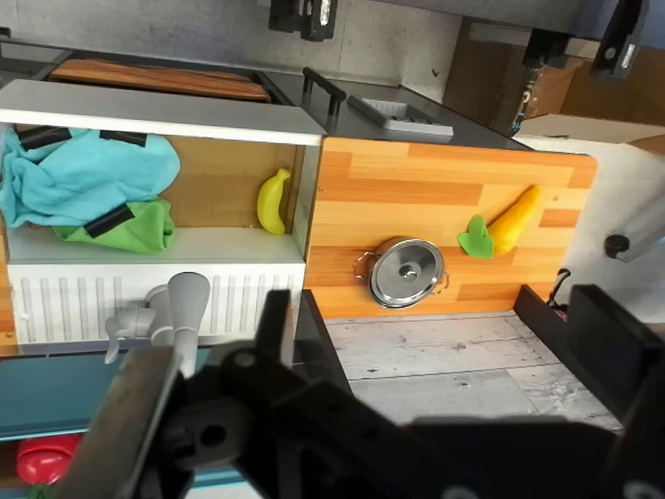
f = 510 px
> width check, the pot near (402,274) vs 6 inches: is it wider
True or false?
False.
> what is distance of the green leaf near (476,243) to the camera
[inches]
28.3 inches.
